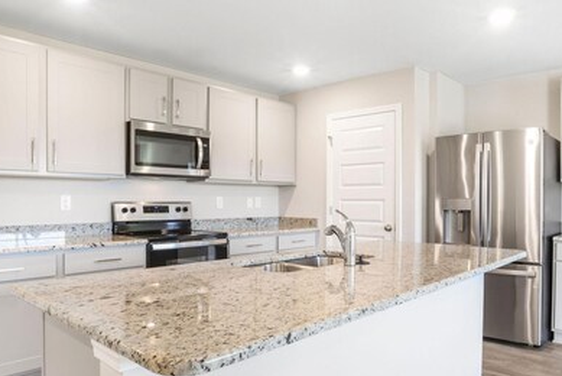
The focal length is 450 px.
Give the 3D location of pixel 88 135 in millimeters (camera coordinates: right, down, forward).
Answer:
(-1374, -375, 3333)

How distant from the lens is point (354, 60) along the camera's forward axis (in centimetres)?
387

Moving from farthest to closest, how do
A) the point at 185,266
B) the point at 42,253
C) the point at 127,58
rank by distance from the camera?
the point at 127,58 → the point at 42,253 → the point at 185,266

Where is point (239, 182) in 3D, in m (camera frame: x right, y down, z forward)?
(-0.40, -0.04, 4.44)

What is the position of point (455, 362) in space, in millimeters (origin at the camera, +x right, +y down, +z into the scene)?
(938, 931, 2334)

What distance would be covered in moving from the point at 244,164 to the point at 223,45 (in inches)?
47.9

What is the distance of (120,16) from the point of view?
3048 millimetres

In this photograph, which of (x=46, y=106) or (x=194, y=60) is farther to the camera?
(x=194, y=60)

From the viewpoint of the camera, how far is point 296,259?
230 centimetres

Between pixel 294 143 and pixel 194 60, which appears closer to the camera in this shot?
pixel 194 60

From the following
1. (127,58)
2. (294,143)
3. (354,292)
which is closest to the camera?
(354,292)

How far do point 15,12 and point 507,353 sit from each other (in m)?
4.19

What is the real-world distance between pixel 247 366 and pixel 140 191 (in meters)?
2.93

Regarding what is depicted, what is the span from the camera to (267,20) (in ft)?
10.1

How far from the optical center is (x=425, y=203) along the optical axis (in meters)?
4.10

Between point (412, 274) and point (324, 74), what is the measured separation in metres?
2.93

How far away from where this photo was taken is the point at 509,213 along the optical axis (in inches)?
141

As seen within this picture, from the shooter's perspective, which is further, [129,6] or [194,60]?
[194,60]

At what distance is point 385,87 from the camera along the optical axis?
4199 millimetres

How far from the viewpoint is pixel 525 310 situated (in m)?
3.47

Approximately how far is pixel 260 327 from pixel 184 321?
0.19 metres

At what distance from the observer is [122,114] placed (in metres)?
3.52

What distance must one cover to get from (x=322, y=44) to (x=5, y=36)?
214cm
